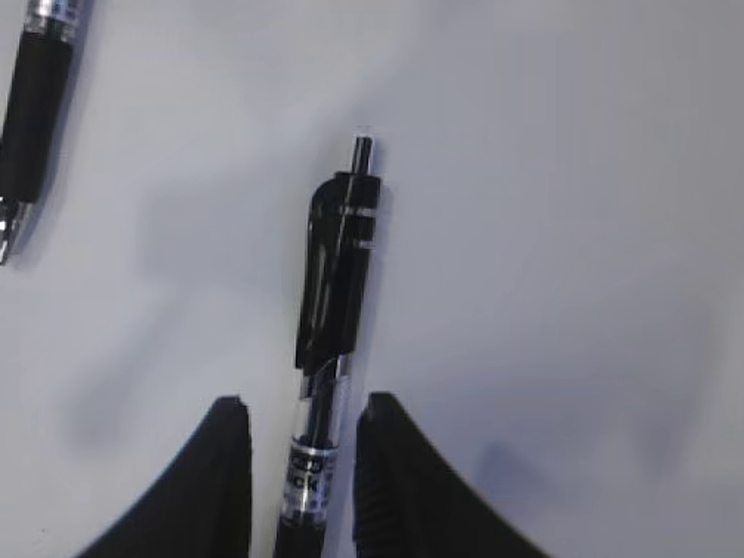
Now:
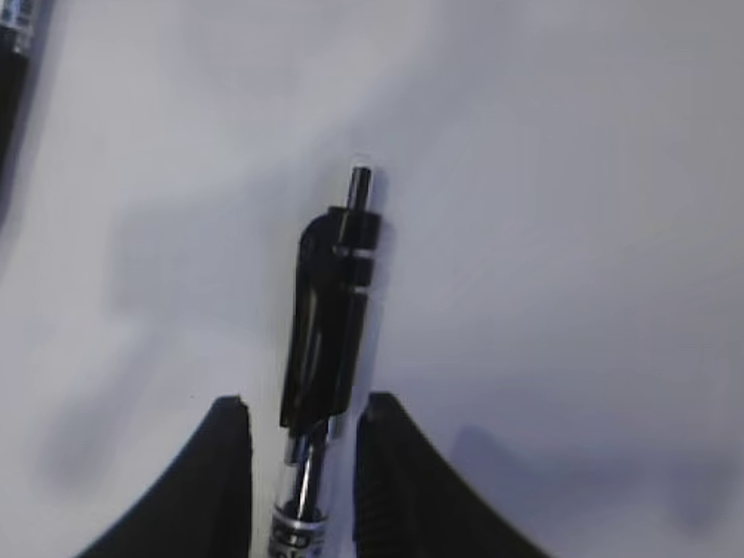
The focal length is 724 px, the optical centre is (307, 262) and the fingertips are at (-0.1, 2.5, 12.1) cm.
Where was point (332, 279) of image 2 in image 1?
[338, 235]
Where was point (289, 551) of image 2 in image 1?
[305, 475]
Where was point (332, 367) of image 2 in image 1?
[339, 313]
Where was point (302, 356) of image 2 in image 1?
[313, 305]
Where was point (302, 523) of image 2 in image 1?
[316, 450]
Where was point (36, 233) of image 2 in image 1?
[78, 201]
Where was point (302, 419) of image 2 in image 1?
[314, 359]
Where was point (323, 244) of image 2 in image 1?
[330, 205]
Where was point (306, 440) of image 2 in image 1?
[319, 376]
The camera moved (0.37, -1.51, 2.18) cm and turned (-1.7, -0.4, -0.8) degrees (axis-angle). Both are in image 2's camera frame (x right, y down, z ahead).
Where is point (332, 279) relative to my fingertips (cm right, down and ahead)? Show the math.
Same point in image 1: (338, 235)
Lens distortion: small
Corrected for the turn = (338, 235) rotated by (1.7, 0.4, 0.8) degrees = (344, 214)
Parallax in y = 214 − 279 = -65 px
Pixels from centre = 214 − 262 = -48 px
Depth = (focal length × move down − pixels from centre × move ahead) / parallax = (724 × (-1.51) − (-48) × 2.18) / (-65) = (-1093.24 − (-104.64)) / (-65) = -988.6 / (-65) = 15.2 cm
Right of the camera = (x − centre x) × depth / focal length = (332 − 307) × 15.2 / 724 = 0.5 cm
Down from the camera = (y − centre y) × depth / focal length = (279 − 262) × 15.2 / 724 = 0.4 cm
From the fingertips = (right, down, depth) − fingertips = (0.5, 0.4, 15.2) − (-0.1, 2.5, 12.1) = (0.6, -2.1, 3.1) cm
Between the fingers? no
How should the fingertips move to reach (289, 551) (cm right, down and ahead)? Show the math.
Same point in image 1: (305, 475)
Lens distortion: small
Corrected for the turn = (305, 475) rotated by (1.7, 0.4, 0.8) degrees = (307, 452)
Parallax in y = 452 − 551 = -99 px
Pixels from centre = 452 − 262 = 190 px
Depth = (focal length × move down − pixels from centre × move ahead) / parallax = (724 × (-1.51) − 190 × 2.18) / (-99) = (-1093.24 − 414.2) / (-99) = -1507.44 / (-99) = 15.2 cm
Right of the camera = (x − centre x) × depth / focal length = (289 − 307) × 15.2 / 724 = -0.4 cm
Down from the camera = (y − centre y) × depth / focal length = (551 − 262) × 15.2 / 724 = 6.1 cm
From the fingertips = (right, down, depth) − fingertips = (-0.4, 6.1, 15.2) − (-0.1, 2.5, 12.1) = (-0.3, 3.6, 3.1) cm
Between the fingers? no
